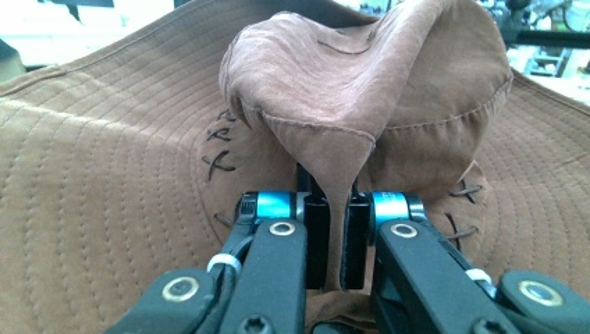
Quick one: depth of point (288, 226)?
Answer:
Close to 7.9 centimetres.
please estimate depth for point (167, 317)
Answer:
Looks like 5.1 centimetres.
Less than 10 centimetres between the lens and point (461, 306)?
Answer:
Yes
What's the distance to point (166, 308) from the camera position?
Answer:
5.3 centimetres, roughly.
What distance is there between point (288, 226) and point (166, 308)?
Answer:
3.5 centimetres or so.
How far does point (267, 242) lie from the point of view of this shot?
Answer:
Roughly 6.9 centimetres from the viewpoint.
